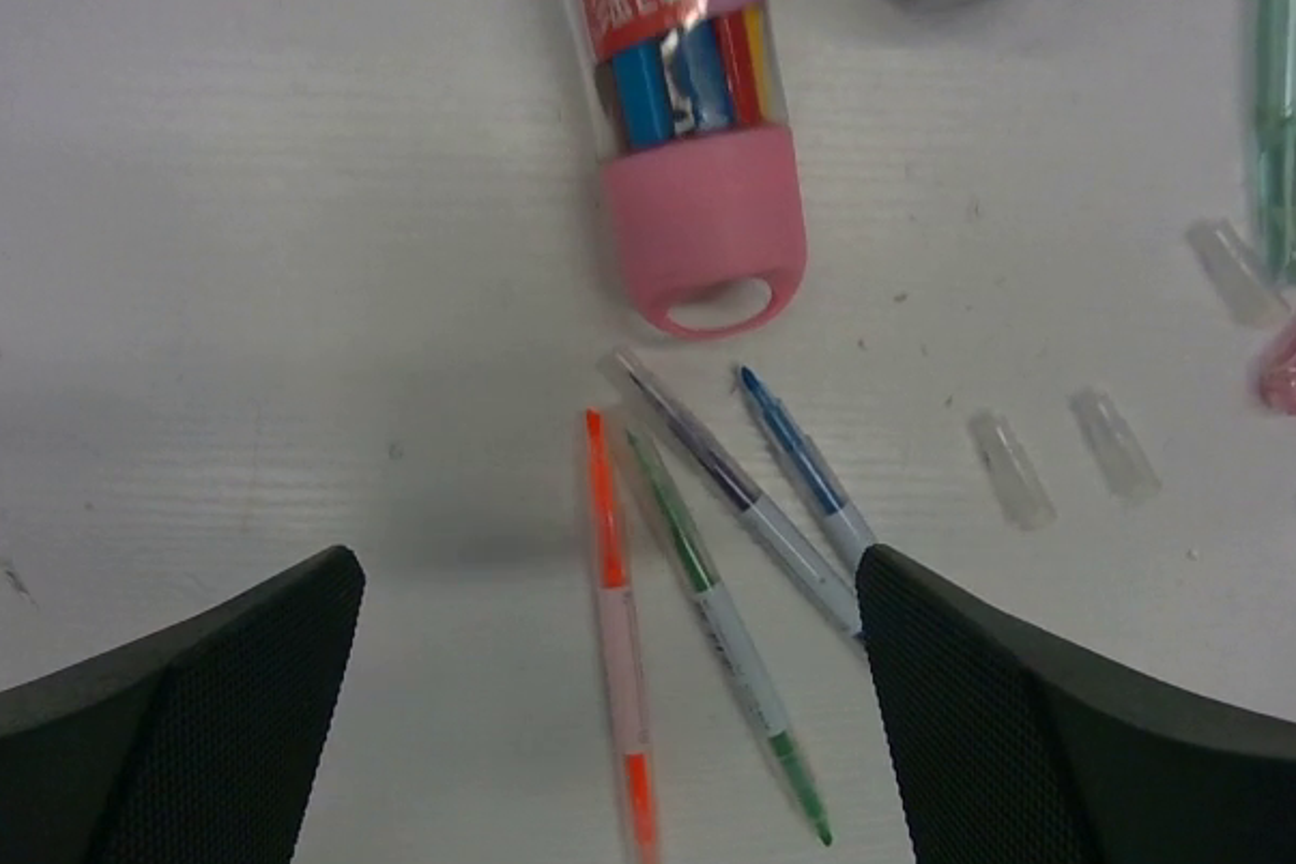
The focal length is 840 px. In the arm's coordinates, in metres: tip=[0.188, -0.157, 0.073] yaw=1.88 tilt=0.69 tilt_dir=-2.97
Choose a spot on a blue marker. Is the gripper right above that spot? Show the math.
Blue marker: at (841, 521)
Where the gripper would land: (575, 523)
Error right in the image ~ 0.071 m
Error up in the image ~ 0.000 m
Image right, in the arm's axes = (cos(yaw), sin(yaw)) = (cos(1.88), sin(1.88)) = (-0.304, 0.953)
Image up, in the arm's axes = (-sin(yaw), cos(yaw)) = (-0.953, -0.304)
Move = error right * image right + error up * image up = 0.071 * (-0.304, 0.953) + 0.000 * (-0.953, -0.304) = (-0.022, 0.068) m
Target = tip + move = (0.188, -0.157) + (-0.022, 0.068) = (0.166, -0.089) m
Length of the move = sqrt((-0.022)**2 + 0.068**2) = 0.071 m
Lined up (within 0.02 m)? 0.071 >= 0.02, so no
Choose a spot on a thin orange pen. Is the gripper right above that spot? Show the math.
Thin orange pen: at (609, 525)
Where the gripper would land: (575, 523)
Error right in the image ~ 0.009 m
Error up in the image ~ 0.000 m
Image right, in the arm's axes = (cos(yaw), sin(yaw)) = (cos(1.88), sin(1.88)) = (-0.304, 0.953)
Image up, in the arm's axes = (-sin(yaw), cos(yaw)) = (-0.953, -0.304)
Move = error right * image right + error up * image up = 0.009 * (-0.304, 0.953) + 0.000 * (-0.953, -0.304) = (-0.003, 0.009) m
Target = tip + move = (0.188, -0.157) + (-0.003, 0.009) = (0.185, -0.148) m
Length of the move = sqrt((-0.003)**2 + 0.009**2) = 0.009 m
Lined up (within 0.02 m)? 0.009 < 0.02, so yes
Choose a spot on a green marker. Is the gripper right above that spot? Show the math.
Green marker: at (641, 465)
Where the gripper would land: (575, 523)
Error right in the image ~ 0.017 m
Error up in the image ~ 0.016 m
Image right, in the arm's axes = (cos(yaw), sin(yaw)) = (cos(1.88), sin(1.88)) = (-0.304, 0.953)
Image up, in the arm's axes = (-sin(yaw), cos(yaw)) = (-0.953, -0.304)
Move = error right * image right + error up * image up = 0.017 * (-0.304, 0.953) + 0.016 * (-0.953, -0.304) = (-0.020, 0.011) m
Target = tip + move = (0.188, -0.157) + (-0.020, 0.011) = (0.168, -0.146) m
Length of the move = sqrt((-0.020)**2 + 0.011**2) = 0.023 m
Lined up (within 0.02 m)? 0.023 >= 0.02, so no
